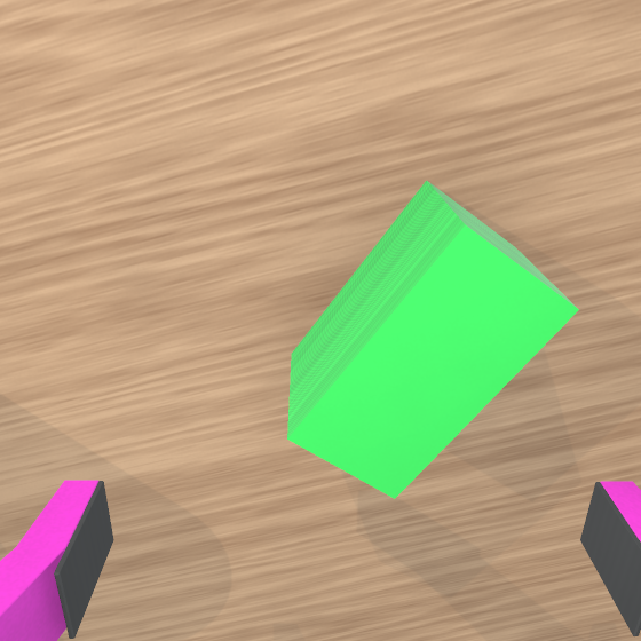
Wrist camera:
### Tell me which way, left or right, the TCP should go for the block.
I'm going with right.

### In this image, how far are the gripper's fingertips from the point at [311, 152]?
I'd put it at 3.6 inches.

### What's the along-axis gap between the gripper tips and the block?
Something like 0.6 inches.

### What's the straight-line gap from fingertip to the point at [601, 592]?
My estimate: 6.1 inches.

